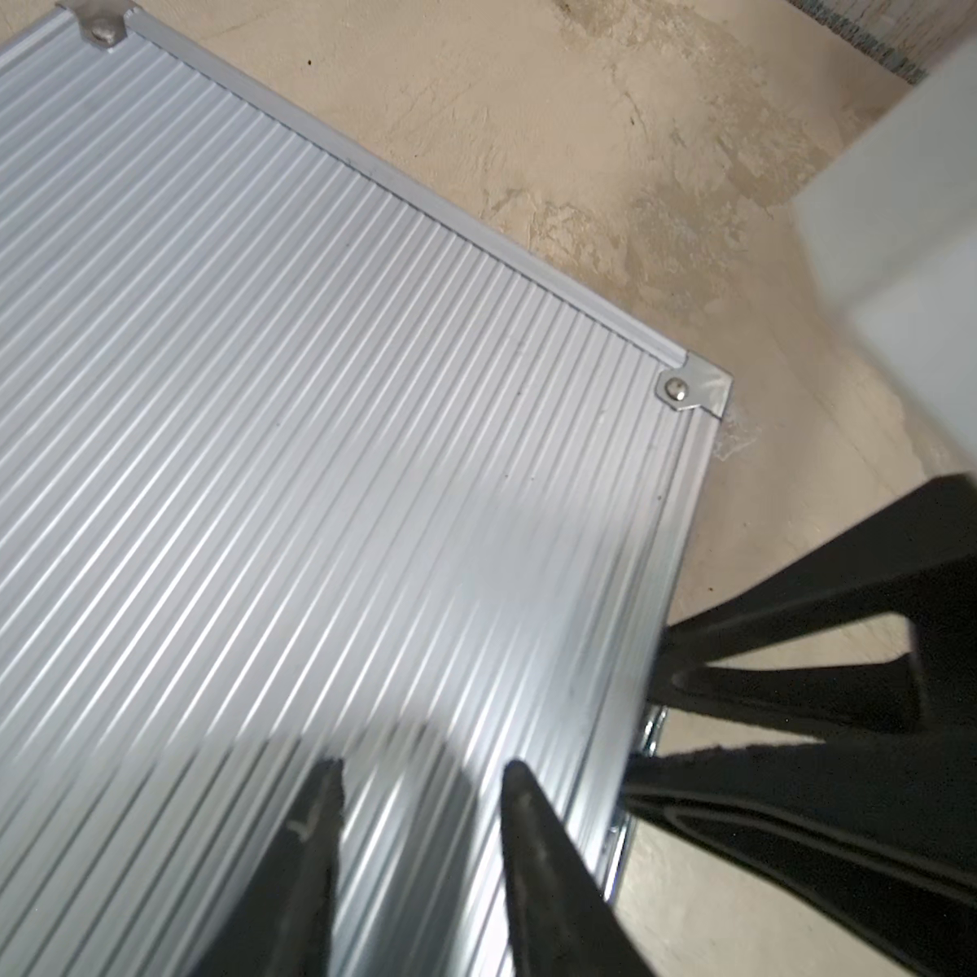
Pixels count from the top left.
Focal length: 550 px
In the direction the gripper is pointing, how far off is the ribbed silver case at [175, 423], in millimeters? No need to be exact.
44 mm
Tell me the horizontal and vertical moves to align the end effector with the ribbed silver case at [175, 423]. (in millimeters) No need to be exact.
52 mm left, then 45 mm up
